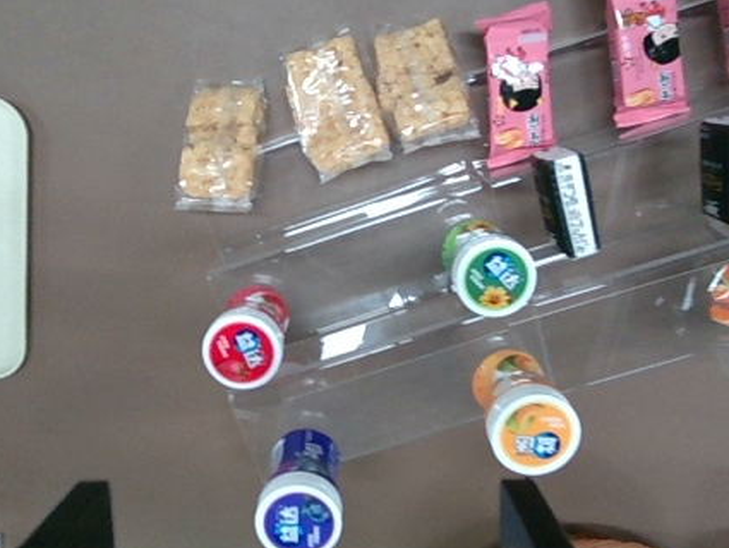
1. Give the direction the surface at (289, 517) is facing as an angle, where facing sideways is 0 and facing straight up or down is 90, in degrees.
87
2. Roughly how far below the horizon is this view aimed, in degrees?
76
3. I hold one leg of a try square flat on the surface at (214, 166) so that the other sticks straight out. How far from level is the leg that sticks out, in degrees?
68
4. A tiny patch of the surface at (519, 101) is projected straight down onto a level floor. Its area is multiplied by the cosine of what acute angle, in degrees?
3
